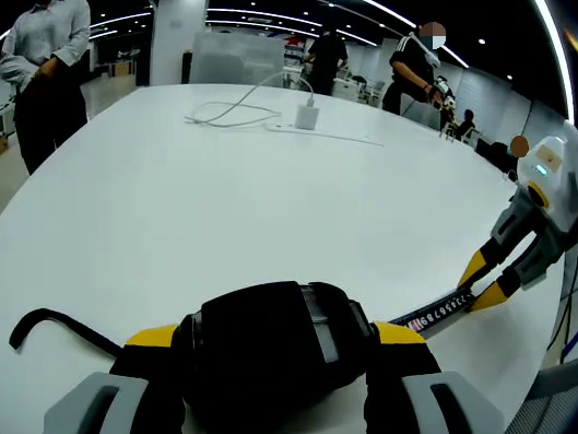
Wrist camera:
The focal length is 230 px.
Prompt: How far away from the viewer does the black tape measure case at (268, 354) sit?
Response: 6.3 centimetres.

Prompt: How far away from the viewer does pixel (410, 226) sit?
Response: 27.6 centimetres.

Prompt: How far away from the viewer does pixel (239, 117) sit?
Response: 47.1 centimetres.

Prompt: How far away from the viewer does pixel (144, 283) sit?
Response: 14.7 centimetres.

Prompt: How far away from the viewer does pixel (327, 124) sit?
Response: 55.8 centimetres.

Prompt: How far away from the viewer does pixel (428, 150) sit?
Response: 66.2 centimetres.

